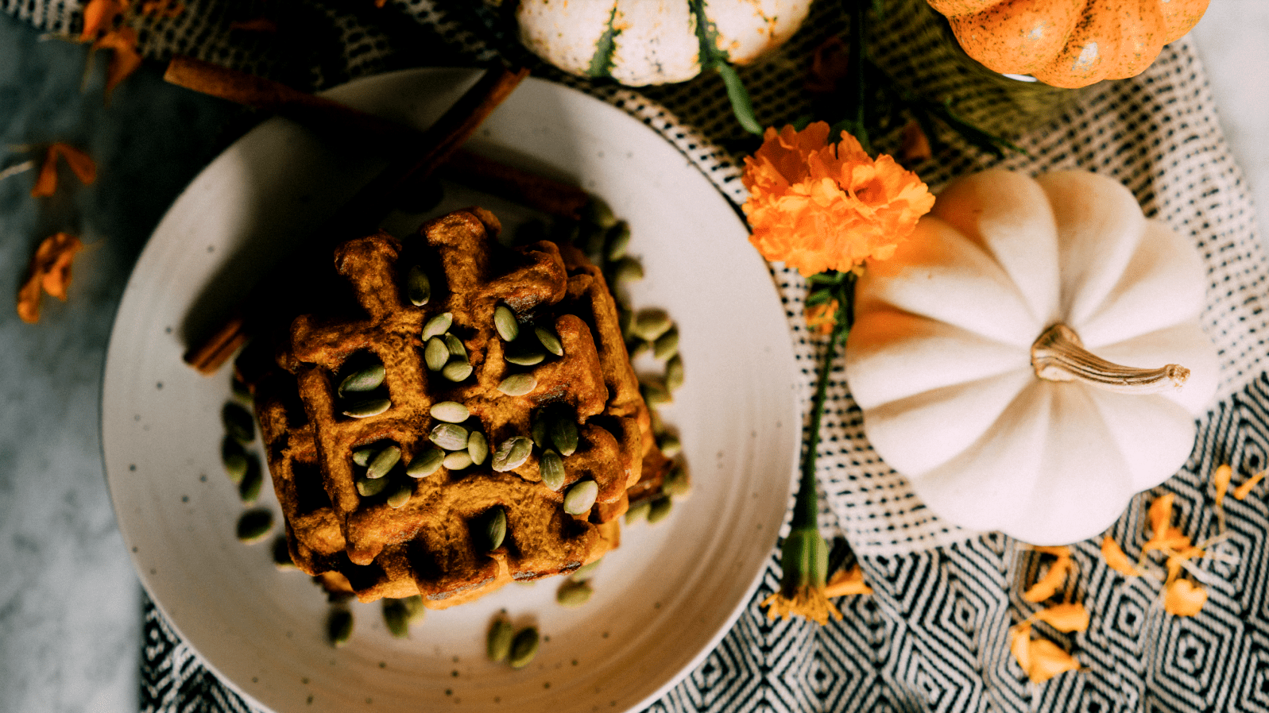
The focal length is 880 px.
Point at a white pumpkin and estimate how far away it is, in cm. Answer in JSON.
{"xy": [999, 373], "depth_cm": 27.5}
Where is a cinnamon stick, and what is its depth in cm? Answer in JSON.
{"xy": [367, 197], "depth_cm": 27.1}
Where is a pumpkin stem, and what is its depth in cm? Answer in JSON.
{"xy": [1096, 369], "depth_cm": 24.9}
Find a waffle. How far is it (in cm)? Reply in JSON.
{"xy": [501, 418], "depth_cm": 24.0}
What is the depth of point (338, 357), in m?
0.237
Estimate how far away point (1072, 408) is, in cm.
27.3
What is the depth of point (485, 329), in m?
0.240
